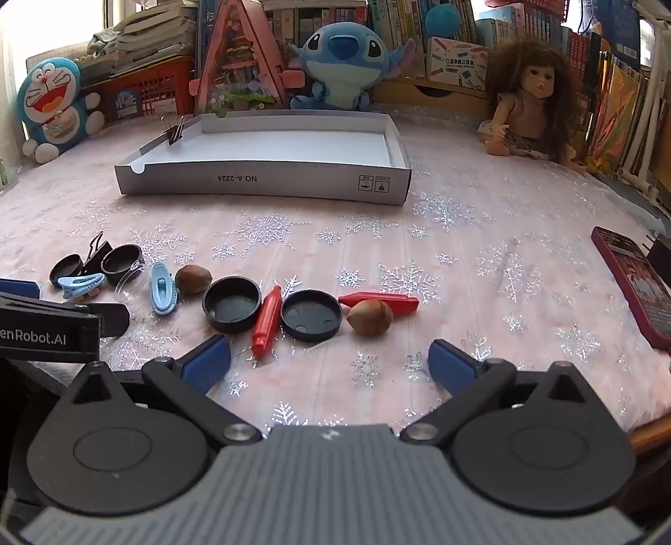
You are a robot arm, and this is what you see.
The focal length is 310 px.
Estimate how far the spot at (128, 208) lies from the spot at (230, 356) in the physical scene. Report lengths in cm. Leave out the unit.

21.8

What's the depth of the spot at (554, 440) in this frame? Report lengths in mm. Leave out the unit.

41

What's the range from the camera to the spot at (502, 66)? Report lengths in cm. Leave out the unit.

39.5

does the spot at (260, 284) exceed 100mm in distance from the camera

yes

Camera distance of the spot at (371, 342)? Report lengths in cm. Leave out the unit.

16.1

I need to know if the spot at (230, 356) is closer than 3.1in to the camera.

no

